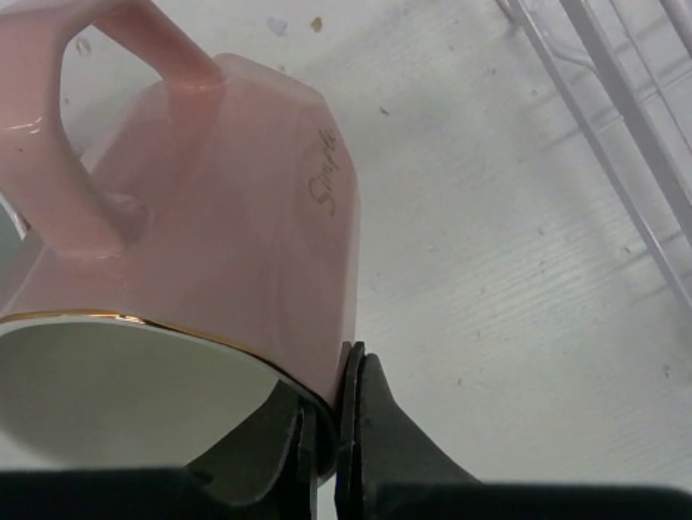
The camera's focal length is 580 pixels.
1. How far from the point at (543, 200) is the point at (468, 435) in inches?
About 5.0 inches, straight-line.
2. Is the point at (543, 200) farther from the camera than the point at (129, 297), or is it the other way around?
The point at (543, 200) is farther.
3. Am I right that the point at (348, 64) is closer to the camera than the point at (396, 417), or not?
No.
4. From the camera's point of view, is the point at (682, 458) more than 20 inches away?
No.
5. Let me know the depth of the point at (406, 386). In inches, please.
That's 11.5 inches.
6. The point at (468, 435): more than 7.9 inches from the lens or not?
Yes.
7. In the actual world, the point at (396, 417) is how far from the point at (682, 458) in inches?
About 10.3 inches.
